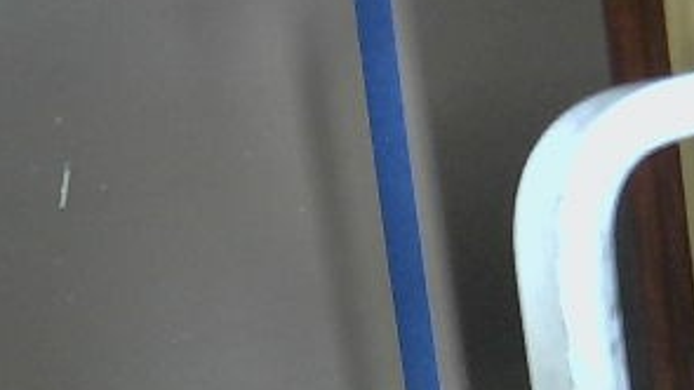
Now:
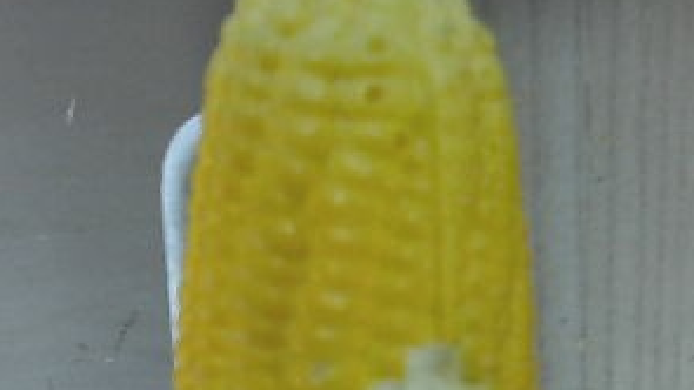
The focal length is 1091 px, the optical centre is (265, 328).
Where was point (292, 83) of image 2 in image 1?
moved
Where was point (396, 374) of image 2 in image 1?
moved
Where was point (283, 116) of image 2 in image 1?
moved
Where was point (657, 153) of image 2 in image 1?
out of view
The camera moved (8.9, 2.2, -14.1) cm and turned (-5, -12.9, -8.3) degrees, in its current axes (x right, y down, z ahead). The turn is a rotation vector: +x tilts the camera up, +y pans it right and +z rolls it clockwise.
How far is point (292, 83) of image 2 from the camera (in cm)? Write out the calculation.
In image 1: it moved, so can't triangulate
Depth ≈ 11.5 cm
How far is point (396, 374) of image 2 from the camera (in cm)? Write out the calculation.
In image 1: it moved, so can't triangulate
Depth ≈ 11.4 cm
